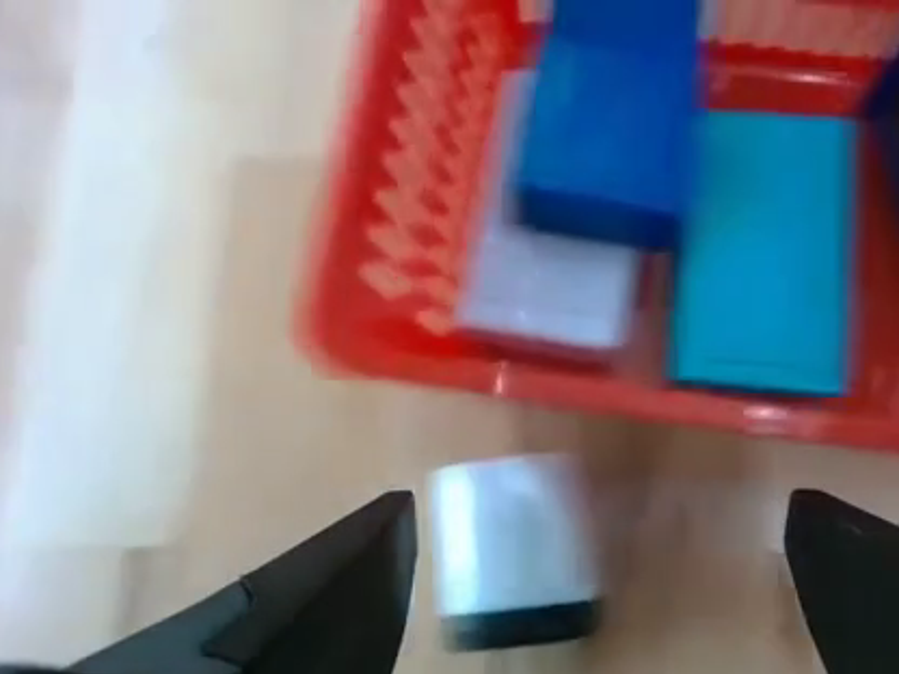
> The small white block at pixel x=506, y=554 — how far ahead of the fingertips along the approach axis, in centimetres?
~0.9 centimetres
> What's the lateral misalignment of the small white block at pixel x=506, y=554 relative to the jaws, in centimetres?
Left by 1.6 centimetres
